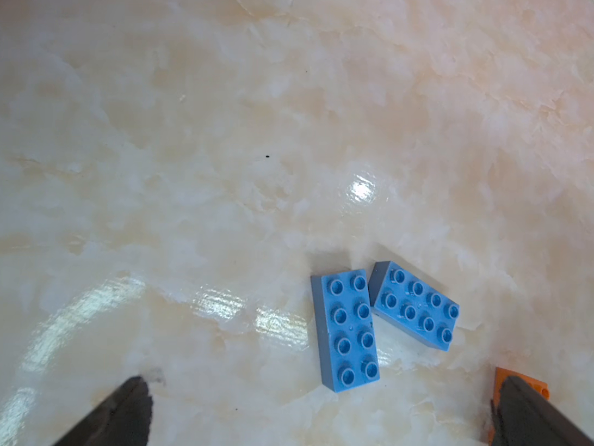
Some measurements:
<question>Tell me which way, left or right, the TCP should go for the blue lego brick @ <350, 368>.</question>
<answer>right</answer>
<question>Along the gripper's pointing direction, how far is the fingertip plane from the blue lego brick @ <350, 368> in centimetres? A rough figure will do. Digits only.</question>
<answer>9</answer>
